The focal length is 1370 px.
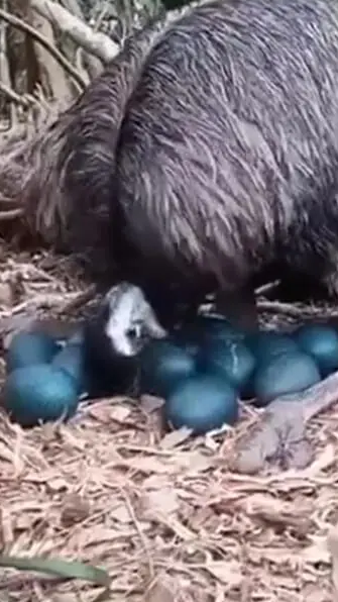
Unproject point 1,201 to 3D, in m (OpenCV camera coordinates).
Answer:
(-0.38, -0.23, 3.14)

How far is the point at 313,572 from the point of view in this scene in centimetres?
165

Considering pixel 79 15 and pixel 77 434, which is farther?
pixel 79 15

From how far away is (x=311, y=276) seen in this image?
97.0 inches

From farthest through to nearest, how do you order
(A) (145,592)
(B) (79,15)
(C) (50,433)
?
1. (B) (79,15)
2. (C) (50,433)
3. (A) (145,592)

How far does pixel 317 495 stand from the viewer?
1901mm

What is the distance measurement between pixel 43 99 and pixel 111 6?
522 millimetres

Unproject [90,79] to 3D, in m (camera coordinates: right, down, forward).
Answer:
(-0.17, -0.48, 2.97)

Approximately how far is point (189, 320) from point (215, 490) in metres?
0.56

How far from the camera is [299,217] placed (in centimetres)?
232

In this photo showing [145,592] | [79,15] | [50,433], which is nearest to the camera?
[145,592]

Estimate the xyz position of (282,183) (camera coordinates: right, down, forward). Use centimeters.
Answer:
(19, -20, 228)

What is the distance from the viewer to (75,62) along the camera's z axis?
3050 mm

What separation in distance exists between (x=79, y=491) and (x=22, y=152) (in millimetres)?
1335

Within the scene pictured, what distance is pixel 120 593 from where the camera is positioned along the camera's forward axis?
62.9 inches

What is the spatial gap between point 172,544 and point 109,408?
1.88ft

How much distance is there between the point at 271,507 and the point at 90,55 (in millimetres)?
1422

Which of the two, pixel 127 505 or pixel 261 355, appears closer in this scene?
pixel 127 505

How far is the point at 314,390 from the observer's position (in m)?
2.29

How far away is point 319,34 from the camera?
2.41m

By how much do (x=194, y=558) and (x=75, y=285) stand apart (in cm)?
137

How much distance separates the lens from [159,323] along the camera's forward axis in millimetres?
2362
